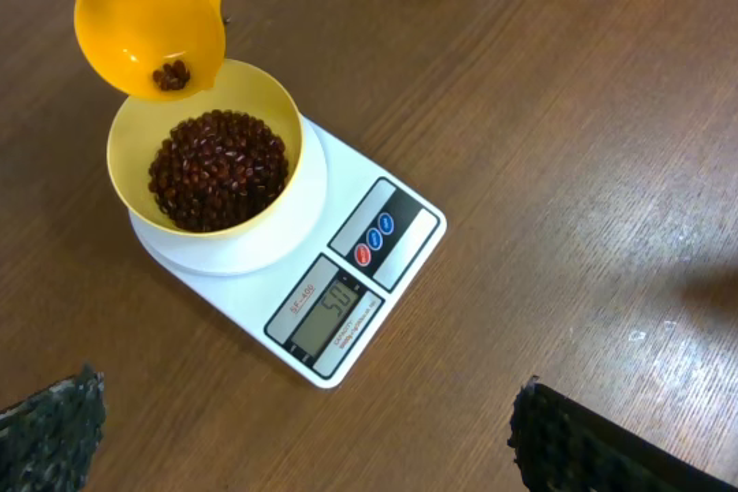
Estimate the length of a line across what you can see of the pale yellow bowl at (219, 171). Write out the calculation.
Real size ≈ 11.9 cm
Opposite edges: (117, 192), (300, 120)
Apparent size = √((300 - 117)² + (192 - 120)²) = 197 px
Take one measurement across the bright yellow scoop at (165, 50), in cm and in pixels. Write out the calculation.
Real size ≈ 6.6 cm
Opposite edges: (82, 50), (224, 50)
Apparent size = 224 - 82 = 142 px
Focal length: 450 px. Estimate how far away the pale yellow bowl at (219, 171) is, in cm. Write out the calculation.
Distance = focal length × real size / apparent size = 450 × 11.9 / 197 = 27.2 cm
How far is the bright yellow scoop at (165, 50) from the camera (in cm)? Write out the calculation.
Distance = focal length × real size / apparent size = 450 × 6.6 / 142 = 20.9 cm
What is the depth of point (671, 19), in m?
0.393
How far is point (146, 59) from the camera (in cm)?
22.6
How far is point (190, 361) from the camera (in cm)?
31.4
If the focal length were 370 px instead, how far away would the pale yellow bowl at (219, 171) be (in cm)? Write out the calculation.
Distance = focal length × real size / apparent size = 370 × 11.9 / 197 = 22.4 cm
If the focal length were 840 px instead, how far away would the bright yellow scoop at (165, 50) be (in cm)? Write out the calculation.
Distance = focal length × real size / apparent size = 840 × 6.6 / 142 = 39.0 cm
